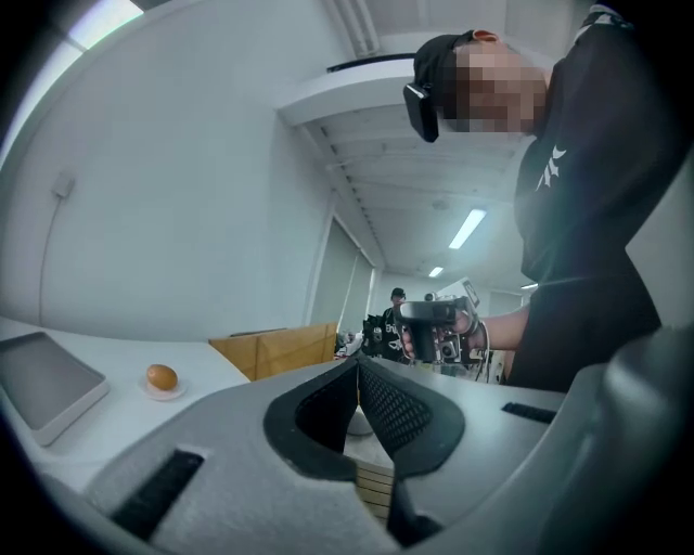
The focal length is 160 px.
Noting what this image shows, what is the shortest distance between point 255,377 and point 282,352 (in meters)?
0.358

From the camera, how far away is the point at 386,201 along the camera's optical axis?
91.40 inches

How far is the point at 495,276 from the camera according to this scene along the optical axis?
13.617ft

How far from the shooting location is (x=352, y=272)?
145.33 inches

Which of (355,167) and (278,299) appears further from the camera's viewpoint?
(355,167)

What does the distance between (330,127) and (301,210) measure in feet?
2.942

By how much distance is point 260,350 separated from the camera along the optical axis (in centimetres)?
114.9

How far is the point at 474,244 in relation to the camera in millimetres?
2816

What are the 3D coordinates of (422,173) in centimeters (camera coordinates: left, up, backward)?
(-85.7, 120.2, -160.8)

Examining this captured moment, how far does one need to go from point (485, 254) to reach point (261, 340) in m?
4.334

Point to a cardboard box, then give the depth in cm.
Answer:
(278,350), 135.0 cm

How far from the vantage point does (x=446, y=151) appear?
1211 millimetres

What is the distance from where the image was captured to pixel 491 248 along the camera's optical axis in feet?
8.907

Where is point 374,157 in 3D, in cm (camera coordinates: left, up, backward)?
(-29.3, 132.8, -155.5)

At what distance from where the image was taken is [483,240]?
8.343ft

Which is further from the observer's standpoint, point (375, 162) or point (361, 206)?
point (361, 206)

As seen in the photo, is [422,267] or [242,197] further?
[422,267]

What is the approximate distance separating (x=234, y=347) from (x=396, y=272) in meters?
5.266

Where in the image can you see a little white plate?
(164, 395)

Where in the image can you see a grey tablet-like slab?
(43, 382)
